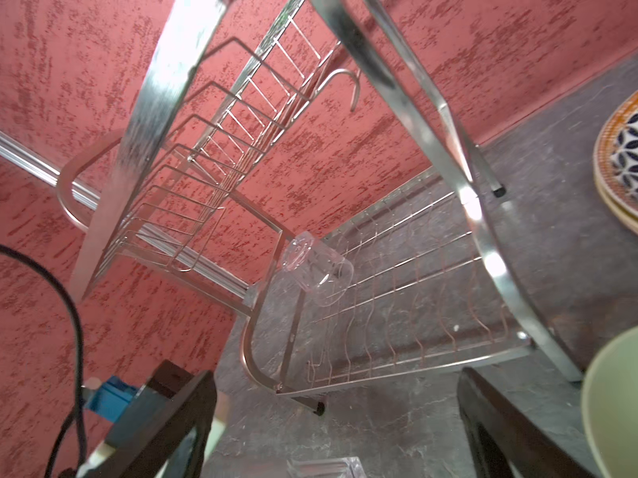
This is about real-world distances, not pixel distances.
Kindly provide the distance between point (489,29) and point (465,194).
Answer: 32.0 cm.
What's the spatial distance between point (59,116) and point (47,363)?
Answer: 48.7 cm.
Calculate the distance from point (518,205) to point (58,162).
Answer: 98.3 cm.
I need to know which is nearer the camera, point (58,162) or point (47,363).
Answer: Point (47,363).
